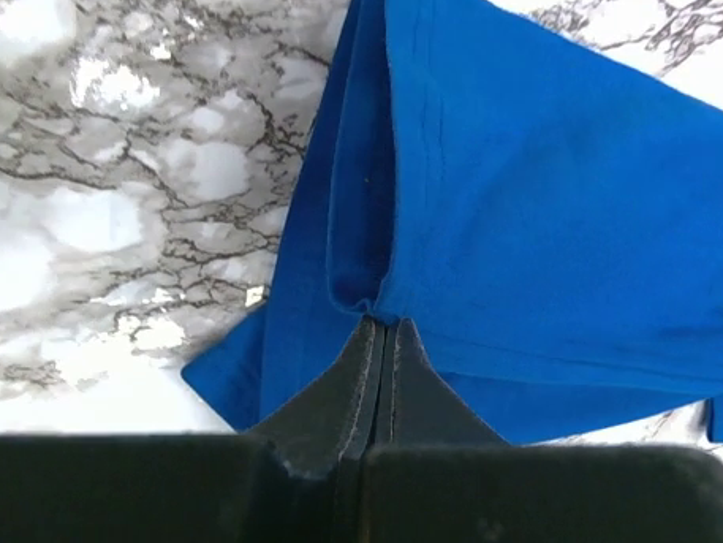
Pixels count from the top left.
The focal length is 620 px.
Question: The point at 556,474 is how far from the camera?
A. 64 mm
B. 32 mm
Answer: B.

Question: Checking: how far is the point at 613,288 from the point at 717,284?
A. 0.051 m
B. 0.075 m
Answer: A.

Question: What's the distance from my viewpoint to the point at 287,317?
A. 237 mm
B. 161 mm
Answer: A.

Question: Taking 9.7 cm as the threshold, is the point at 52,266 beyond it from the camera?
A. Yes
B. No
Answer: A.

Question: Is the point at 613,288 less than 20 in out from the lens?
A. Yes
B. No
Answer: A.

